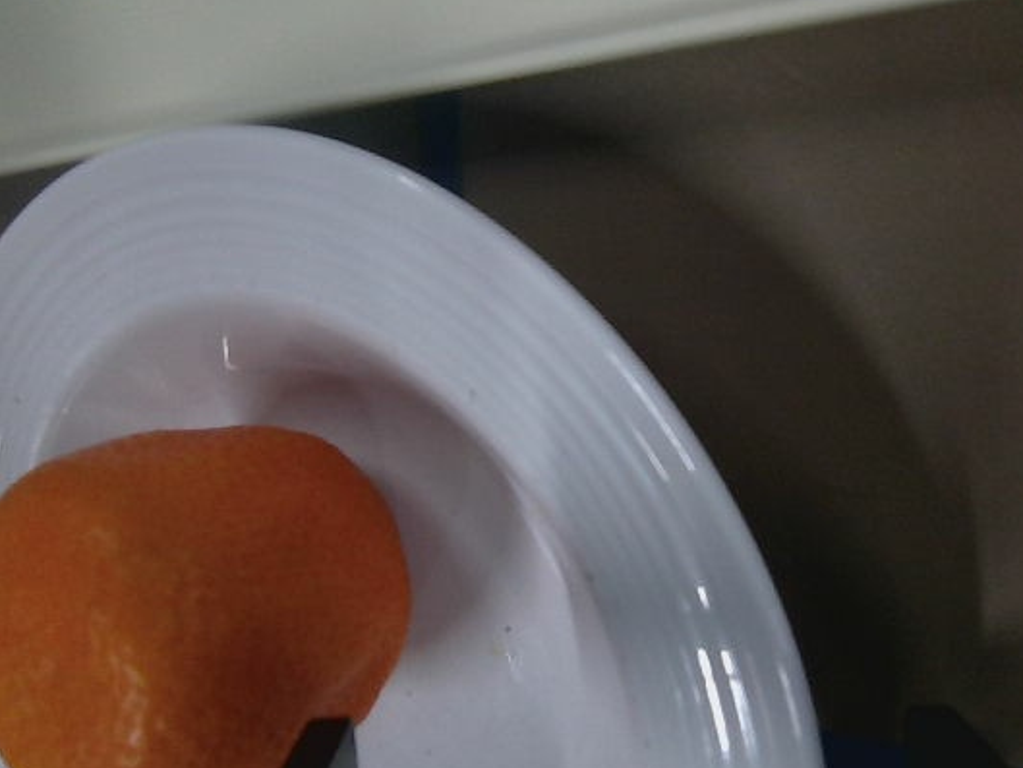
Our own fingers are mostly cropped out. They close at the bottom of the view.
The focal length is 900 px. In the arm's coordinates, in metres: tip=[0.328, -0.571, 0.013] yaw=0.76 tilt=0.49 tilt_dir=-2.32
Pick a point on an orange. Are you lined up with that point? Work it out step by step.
Orange: at (182, 596)
Going straight down, the gripper lands at: (625, 732)
Error right in the picture ≈ -0.051 m
Error up in the picture ≈ 0.033 m
Picture right, in the arm's axes = (cos(yaw), sin(yaw)) = (cos(0.76), sin(0.76)) = (0.725, 0.689)
Picture up, in the arm's axes = (-sin(yaw), cos(yaw)) = (-0.689, 0.725)
Move = error right × picture right + error up × picture up = -0.051 × (0.725, 0.689) + 0.033 × (-0.689, 0.725) = (-0.060, -0.011) m
Target = tip + move = (0.328, -0.571) + (-0.060, -0.011) = (0.268, -0.582) m
Distance to move = √((-0.060)² + (-0.011)²) = 0.061 m
Lined up (within 0.02 m)? 0.061 ≥ 0.02, so no
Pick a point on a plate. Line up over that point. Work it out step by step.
Plate: at (590, 707)
Going straight down, the gripper lands at: (625, 732)
Error right in the picture ≈ -0.009 m
Error up in the picture ≈ 0.001 m
Picture right, in the arm's axes = (cos(yaw), sin(yaw)) = (cos(0.76), sin(0.76)) = (0.725, 0.689)
Picture up, in the arm's axes = (-sin(yaw), cos(yaw)) = (-0.689, 0.725)
Move = error right × picture right + error up × picture up = -0.009 × (0.725, 0.689) + 0.001 × (-0.689, 0.725) = (-0.007, -0.005) m
Target = tip + move = (0.328, -0.571) + (-0.007, -0.005) = (0.321, -0.576) m
Distance to move = √((-0.007)² + (-0.005)²) = 0.009 m
Lined up to begin with (within 0.02 m)? 0.009 < 0.02, so yes
